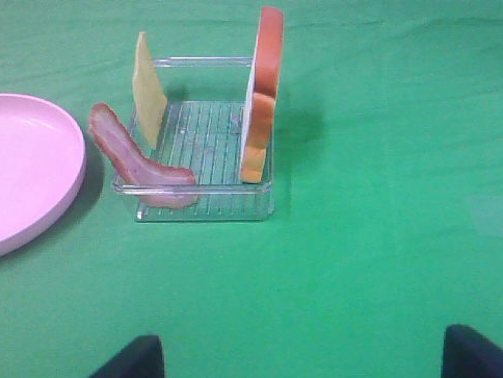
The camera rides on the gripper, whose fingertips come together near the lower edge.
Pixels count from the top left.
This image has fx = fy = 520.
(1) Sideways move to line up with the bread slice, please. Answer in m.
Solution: It comes to 0.02 m left.
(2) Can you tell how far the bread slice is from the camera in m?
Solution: I'd say 0.42 m.
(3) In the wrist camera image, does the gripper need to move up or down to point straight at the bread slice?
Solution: Should be up.
